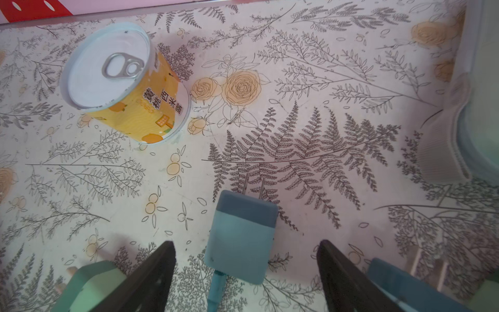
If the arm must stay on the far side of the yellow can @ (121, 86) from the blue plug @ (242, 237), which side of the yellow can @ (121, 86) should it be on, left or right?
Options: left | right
left
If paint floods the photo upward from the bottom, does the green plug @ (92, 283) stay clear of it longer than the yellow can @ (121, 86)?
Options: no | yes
no
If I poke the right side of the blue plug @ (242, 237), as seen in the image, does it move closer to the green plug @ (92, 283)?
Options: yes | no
yes
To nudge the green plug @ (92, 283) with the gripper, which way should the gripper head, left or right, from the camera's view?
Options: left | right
left
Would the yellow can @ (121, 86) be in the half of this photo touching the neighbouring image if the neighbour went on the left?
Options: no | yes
yes
